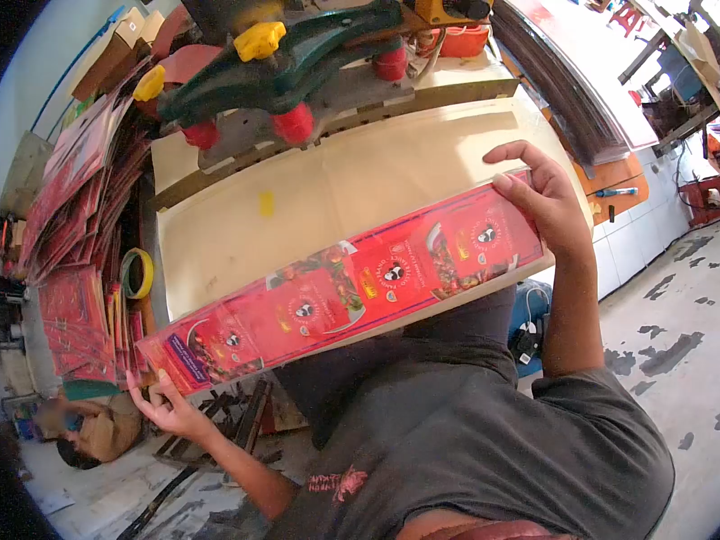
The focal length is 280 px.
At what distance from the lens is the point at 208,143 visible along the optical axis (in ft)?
0.805

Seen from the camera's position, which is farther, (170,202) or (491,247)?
(170,202)

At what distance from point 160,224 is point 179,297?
0.139 meters

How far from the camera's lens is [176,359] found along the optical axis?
310 mm

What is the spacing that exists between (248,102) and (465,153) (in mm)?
284

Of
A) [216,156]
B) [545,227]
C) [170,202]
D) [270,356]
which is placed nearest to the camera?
[545,227]

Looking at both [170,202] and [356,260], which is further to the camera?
[170,202]

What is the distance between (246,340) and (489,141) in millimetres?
426

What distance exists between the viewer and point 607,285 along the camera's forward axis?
1.064m

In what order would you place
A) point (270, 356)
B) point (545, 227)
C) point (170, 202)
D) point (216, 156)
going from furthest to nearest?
point (170, 202), point (270, 356), point (216, 156), point (545, 227)

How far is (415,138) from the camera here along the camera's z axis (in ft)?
1.142

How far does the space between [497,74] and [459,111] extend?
131mm

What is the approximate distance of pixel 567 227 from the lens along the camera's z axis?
22.3 centimetres

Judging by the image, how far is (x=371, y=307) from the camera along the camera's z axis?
300 millimetres

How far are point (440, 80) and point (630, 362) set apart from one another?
86.8 cm

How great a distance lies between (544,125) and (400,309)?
37.6 cm

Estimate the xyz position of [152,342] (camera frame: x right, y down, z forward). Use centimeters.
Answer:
(-29.6, 10.3, 30.1)

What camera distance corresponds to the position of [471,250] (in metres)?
0.274

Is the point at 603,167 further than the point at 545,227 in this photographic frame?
Yes

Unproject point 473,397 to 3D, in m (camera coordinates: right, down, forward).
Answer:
(0.136, 0.158, 0.291)

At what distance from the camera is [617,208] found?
0.308 meters

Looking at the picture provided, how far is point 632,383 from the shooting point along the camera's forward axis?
39.2 centimetres

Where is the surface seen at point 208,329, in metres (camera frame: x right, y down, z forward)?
(-0.191, 0.075, 0.305)
